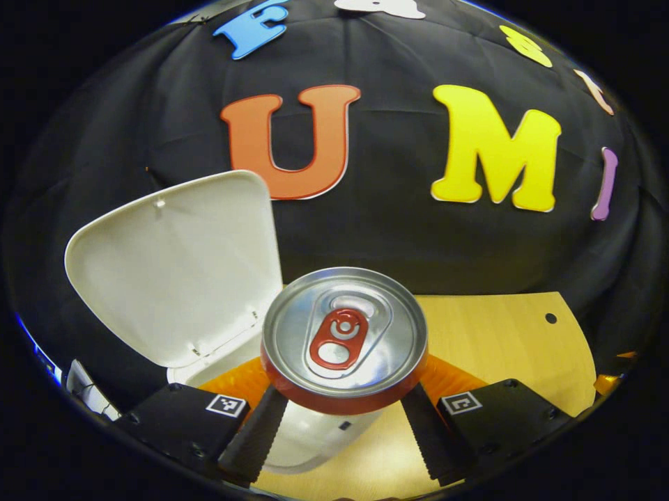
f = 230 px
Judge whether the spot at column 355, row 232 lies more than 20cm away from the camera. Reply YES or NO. YES
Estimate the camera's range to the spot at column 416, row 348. The depth of the spot at column 416, row 348 is 8.3cm.
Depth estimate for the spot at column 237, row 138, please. The depth of the spot at column 237, row 138 is 38.3cm.
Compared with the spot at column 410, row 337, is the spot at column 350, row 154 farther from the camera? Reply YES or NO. YES
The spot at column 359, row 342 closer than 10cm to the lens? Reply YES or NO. YES
